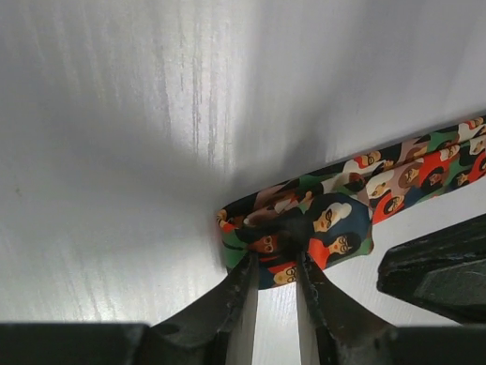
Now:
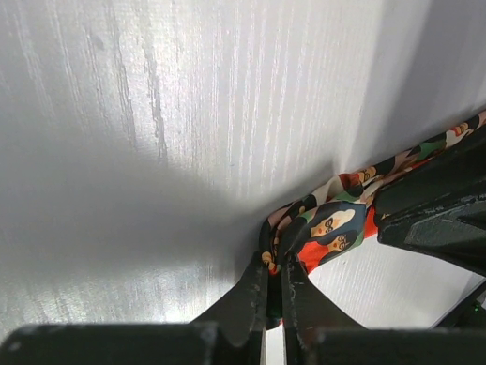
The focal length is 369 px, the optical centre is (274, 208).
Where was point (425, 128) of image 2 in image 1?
[432, 117]
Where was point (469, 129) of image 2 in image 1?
[485, 123]
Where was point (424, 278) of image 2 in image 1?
hidden
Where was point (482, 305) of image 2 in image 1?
out of view
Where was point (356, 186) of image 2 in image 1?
moved
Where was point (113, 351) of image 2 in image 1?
on the gripper
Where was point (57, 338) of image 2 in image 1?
on the gripper
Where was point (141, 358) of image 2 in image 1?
on the gripper
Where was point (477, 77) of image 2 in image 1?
out of view
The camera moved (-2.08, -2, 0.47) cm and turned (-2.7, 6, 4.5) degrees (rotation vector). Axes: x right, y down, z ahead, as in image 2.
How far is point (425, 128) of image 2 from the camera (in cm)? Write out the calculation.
Same point in image 1: (432, 117)
Lens distortion: small
With the camera's turn undone = (432, 117) rotated by (2.7, -6, -4.5) degrees = (382, 92)
Disparity in x = 382 - 425 = -43 px
Pixels from centre = 382 - 274 = 108 px
Depth = (focal length * move right - pixels from centre * move ahead) / disparity = (369 * (-2.08) - 108 * 0.47) / (-43) = (-767.52 - 50.76) / (-43) = -818.28 / (-43) = 19.0 cm
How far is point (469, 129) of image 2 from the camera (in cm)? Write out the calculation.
Same point in image 1: (485, 123)
Lens distortion: small
With the camera's turn undone = (485, 123) rotated by (2.7, -6, -4.5) degrees = (431, 95)
Disparity in x = 431 - 469 = -38 px
Pixels from centre = 431 - 274 = 157 px
Depth = (focal length * move right - pixels from centre * move ahead) / disparity = (369 * (-2.08) - 157 * 0.47) / (-38) = (-767.52 - 73.79) / (-38) = -841.31 / (-38) = 22.1 cm
